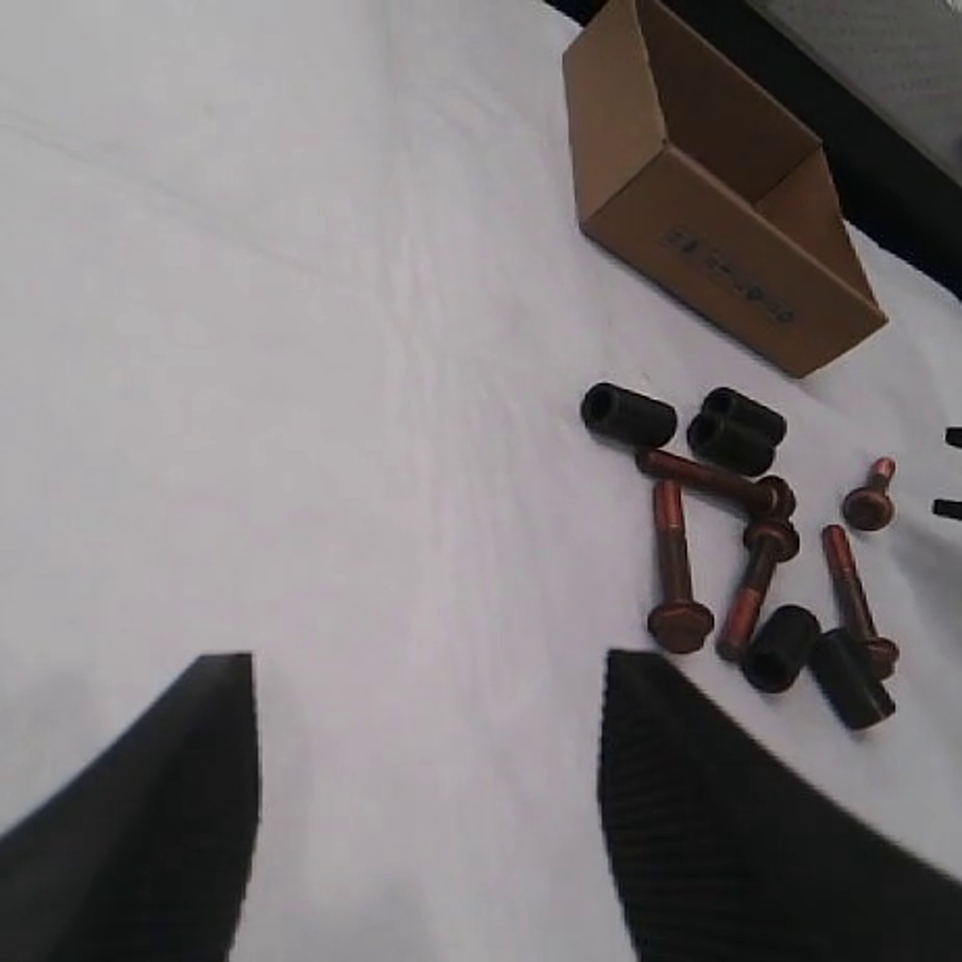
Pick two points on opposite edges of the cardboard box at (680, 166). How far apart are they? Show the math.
True size ≈ 19.9 cm
Opposite edges: (565, 68), (872, 330)
Size in the image = √((872 - 565)² + (330 - 68)²) = 404 px
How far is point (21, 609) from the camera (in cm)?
20.8
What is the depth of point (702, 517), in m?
0.39
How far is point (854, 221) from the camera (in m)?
0.73
